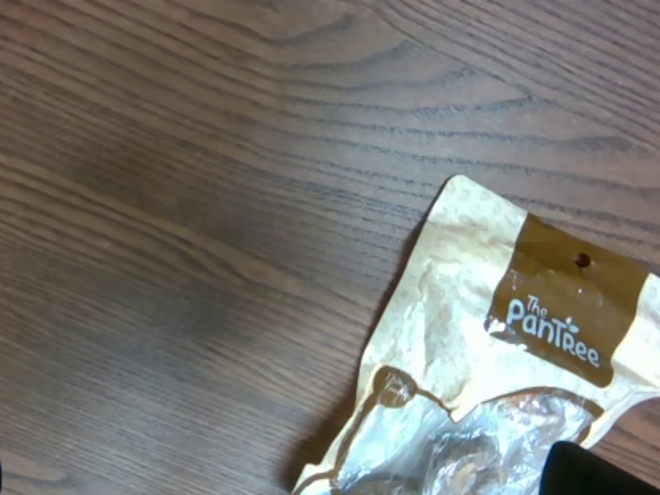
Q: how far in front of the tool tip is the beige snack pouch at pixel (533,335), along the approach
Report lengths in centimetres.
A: 13.9cm from the fingertips.
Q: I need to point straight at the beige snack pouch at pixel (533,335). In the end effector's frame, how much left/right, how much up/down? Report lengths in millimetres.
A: The alignment correction needed for the beige snack pouch at pixel (533,335) in the gripper's own frame is 129mm right and 55mm down.
